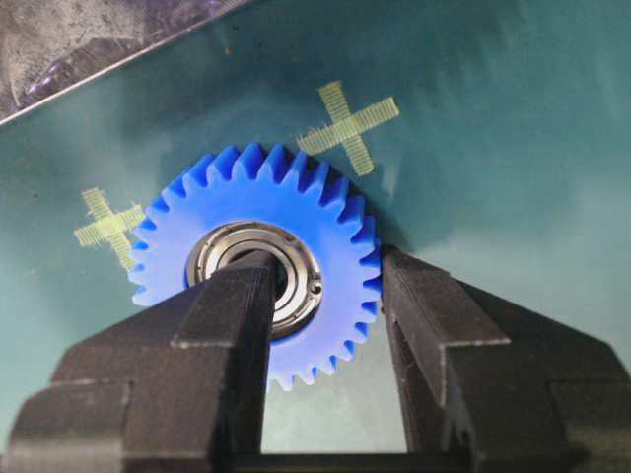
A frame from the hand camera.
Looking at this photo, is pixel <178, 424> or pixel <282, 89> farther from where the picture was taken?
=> Pixel <282, 89>.
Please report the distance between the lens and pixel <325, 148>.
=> 16.2 cm.
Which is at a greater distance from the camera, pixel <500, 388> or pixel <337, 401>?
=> Pixel <337, 401>.
